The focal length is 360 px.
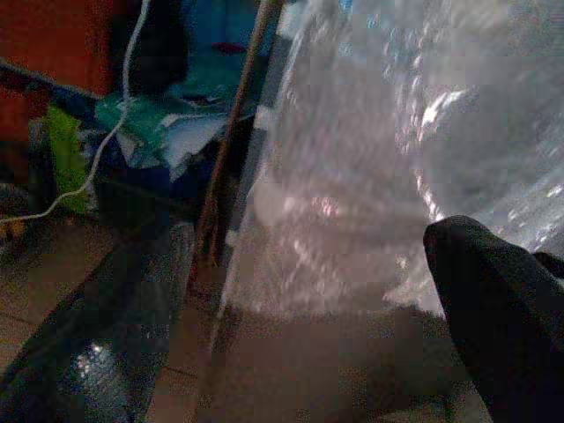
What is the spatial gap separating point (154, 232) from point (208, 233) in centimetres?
87.2

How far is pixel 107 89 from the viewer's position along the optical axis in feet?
2.480

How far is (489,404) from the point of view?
7.2cm

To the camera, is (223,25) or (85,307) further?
(223,25)

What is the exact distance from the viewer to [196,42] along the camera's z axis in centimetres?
94.0

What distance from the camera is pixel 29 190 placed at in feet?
3.120

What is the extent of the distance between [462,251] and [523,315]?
0.022m

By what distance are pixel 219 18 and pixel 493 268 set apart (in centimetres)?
104.4

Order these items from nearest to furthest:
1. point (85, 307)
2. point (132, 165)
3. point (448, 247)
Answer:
1. point (85, 307)
2. point (448, 247)
3. point (132, 165)

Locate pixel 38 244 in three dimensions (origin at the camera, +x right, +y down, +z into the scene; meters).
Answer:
(-0.642, 0.098, 0.938)

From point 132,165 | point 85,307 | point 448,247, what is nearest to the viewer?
point 85,307

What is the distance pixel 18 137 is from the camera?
2.820ft

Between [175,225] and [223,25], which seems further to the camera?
[223,25]

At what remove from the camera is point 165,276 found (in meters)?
0.079

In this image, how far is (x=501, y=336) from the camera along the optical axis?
6.8cm

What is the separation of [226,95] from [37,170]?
21.08 inches

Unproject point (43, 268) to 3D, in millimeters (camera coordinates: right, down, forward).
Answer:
(-600, 154, 897)

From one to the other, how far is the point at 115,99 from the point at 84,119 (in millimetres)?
160

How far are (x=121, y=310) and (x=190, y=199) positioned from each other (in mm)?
870

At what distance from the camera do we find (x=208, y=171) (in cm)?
88.3

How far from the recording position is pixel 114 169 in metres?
0.896

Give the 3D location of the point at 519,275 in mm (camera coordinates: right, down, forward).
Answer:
(44, 13, 66)

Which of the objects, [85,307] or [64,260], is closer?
[85,307]
